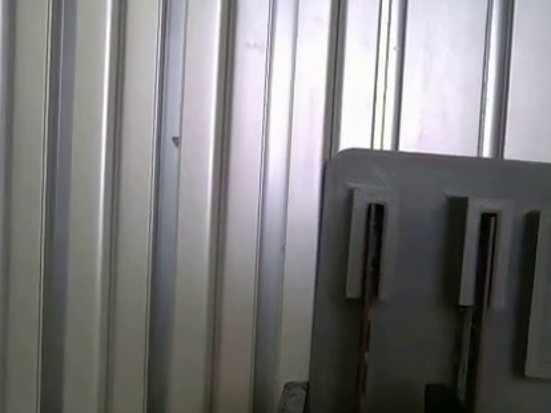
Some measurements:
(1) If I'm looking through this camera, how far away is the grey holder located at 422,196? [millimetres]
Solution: 181 millimetres.
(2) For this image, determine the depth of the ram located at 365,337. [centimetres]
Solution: 18 centimetres.
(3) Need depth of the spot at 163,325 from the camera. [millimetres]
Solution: 198 millimetres.
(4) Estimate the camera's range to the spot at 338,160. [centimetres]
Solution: 19 centimetres.
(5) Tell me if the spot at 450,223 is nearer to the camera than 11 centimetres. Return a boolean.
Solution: False
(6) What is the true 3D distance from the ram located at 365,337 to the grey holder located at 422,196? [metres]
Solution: 0.05 metres.
